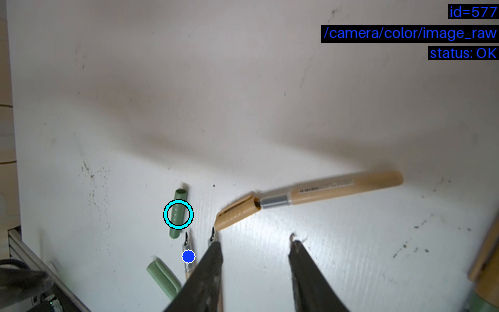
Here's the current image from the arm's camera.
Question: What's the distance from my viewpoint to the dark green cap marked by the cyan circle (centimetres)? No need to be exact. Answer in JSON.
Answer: {"result_cm": 21}

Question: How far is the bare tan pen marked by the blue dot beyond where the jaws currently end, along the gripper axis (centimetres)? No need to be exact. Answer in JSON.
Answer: {"result_cm": 7}

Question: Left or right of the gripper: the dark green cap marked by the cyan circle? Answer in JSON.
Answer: {"result": "left"}

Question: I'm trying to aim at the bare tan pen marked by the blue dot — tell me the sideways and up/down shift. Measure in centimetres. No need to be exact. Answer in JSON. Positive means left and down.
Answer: {"left_cm": 8, "down_cm": 11}

